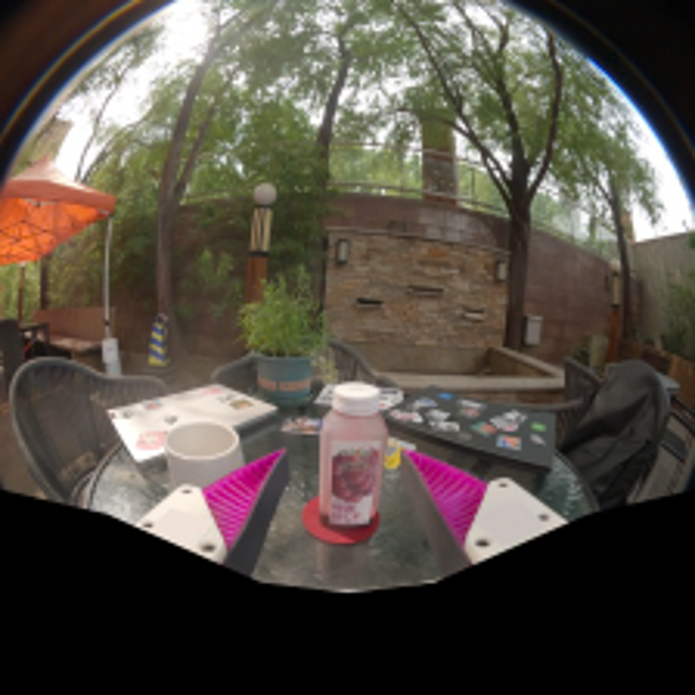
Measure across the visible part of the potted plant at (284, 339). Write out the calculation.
Real span ~ 16.9 cm
Edge pixels: (254, 349), (325, 327)
Span in the image = sqrt((325 - 254)**2 + (349 - 327)**2) = 74 px
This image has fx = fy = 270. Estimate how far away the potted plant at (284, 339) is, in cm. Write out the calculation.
Distance from the camera = focal length * real span / span in the image = 270 * 16.9 / 74 = 61.7 cm
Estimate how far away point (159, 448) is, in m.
0.31
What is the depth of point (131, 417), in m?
0.37
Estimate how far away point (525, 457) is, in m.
0.34
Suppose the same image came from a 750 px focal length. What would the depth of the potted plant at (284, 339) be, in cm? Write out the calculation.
Distance from the camera = focal length * real span / span in the image = 750 * 16.9 / 74 = 171.3 cm
